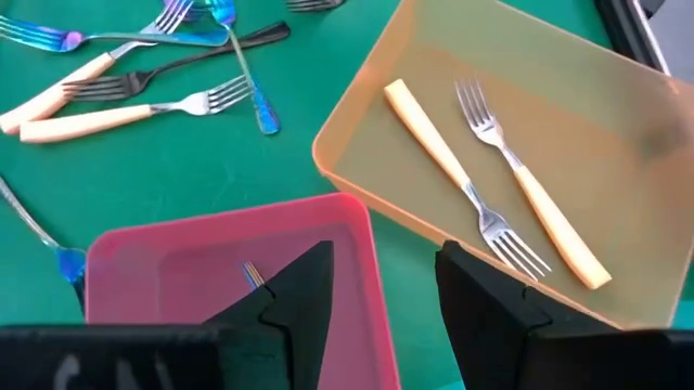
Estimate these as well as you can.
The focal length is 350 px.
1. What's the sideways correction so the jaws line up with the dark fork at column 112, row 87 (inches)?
Left: 9.2 in
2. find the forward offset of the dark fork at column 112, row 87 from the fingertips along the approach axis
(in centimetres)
24.3 cm
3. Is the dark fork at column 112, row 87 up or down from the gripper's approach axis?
Up
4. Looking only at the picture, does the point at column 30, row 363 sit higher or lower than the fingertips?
Lower
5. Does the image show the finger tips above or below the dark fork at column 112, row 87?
Below
